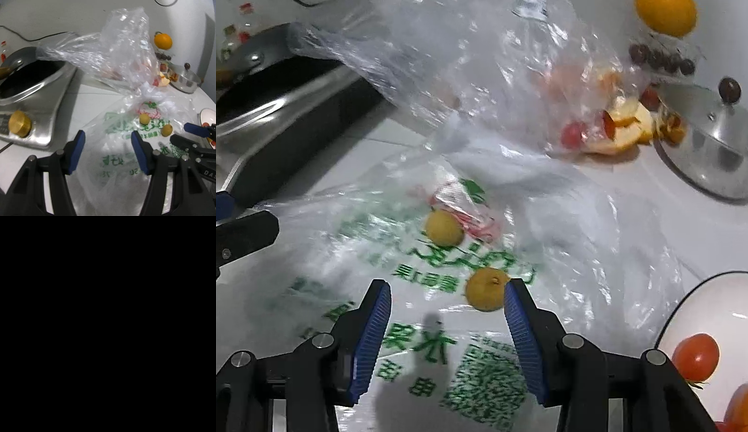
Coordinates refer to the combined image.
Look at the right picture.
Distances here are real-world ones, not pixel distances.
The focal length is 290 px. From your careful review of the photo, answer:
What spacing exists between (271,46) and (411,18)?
0.941 ft

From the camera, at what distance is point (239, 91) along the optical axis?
0.277 metres

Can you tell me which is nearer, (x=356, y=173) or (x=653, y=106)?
(x=356, y=173)

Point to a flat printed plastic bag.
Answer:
(432, 353)

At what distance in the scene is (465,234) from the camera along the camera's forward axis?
0.213 m

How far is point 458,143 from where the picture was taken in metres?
0.194

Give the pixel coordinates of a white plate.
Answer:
(744, 302)

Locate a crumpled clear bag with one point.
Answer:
(475, 33)

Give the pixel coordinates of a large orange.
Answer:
(666, 7)

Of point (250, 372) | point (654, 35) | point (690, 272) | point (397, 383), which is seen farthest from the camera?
point (654, 35)

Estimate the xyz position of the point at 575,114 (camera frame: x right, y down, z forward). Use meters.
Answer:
(0.090, -0.095, 0.253)

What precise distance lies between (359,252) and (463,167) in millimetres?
101

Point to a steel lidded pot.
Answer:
[716,146]

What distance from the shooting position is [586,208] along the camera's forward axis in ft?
0.673

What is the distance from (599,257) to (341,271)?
0.598ft

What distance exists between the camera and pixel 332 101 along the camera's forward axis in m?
0.280

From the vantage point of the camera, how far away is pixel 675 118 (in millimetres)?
228

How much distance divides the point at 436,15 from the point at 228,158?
0.754ft

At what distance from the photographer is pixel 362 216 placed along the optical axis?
8.51 inches

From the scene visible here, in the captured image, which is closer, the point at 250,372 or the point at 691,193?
the point at 250,372

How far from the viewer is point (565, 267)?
0.180 meters

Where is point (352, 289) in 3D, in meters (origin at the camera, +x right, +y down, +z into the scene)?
(-0.088, 0.052, 0.183)
